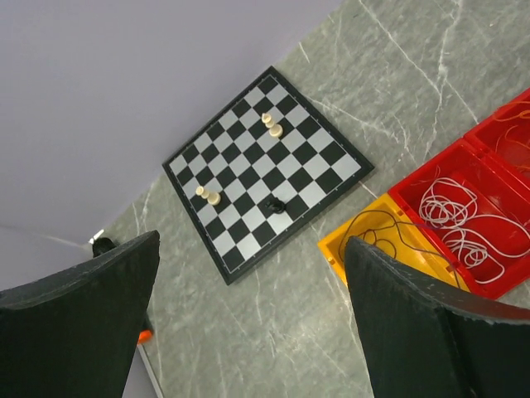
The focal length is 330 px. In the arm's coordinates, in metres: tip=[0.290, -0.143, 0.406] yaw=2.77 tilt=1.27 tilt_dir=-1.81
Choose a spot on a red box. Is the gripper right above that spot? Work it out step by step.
Red box: pixel (503, 196)
Going straight down, the gripper lands at: (362, 299)
Gap right in the picture ≈ 0.195 m
Gap up in the picture ≈ 0.121 m
Picture right, in the arm's axes = (cos(yaw), sin(yaw)) = (cos(2.77), sin(2.77)) = (-0.932, 0.363)
Picture up, in the arm's axes = (-sin(yaw), cos(yaw)) = (-0.363, -0.932)
Move = gap right × picture right + gap up × picture up = 0.195 × (-0.932, 0.363) + 0.121 × (-0.363, -0.932) = (-0.226, -0.042) m
New position = tip + move = (0.290, -0.143) + (-0.226, -0.042) = (0.064, -0.185) m
Distance to move = √((-0.226)² + (-0.042)²) = 0.230 m
Lined up (within 0.02 m)? 0.230 ≥ 0.02, so no
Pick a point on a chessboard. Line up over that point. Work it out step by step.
Chessboard: pixel (310, 166)
Going straight down, the gripper lands at: (362, 299)
Gap right in the picture ≈ -0.065 m
Gap up in the picture ≈ 0.221 m
Picture right, in the arm's axes = (cos(yaw), sin(yaw)) = (cos(2.77), sin(2.77)) = (-0.932, 0.363)
Picture up, in the arm's axes = (-sin(yaw), cos(yaw)) = (-0.363, -0.932)
Move = gap right × picture right + gap up × picture up = -0.065 × (-0.932, 0.363) + 0.221 × (-0.363, -0.932) = (-0.020, -0.230) m
New position = tip + move = (0.290, -0.143) + (-0.020, -0.230) = (0.270, -0.373) m
Distance to move = √((-0.020)² + (-0.230)²) = 0.231 m
Already lined up (within 0.02 m)? 0.231 ≥ 0.02, so no
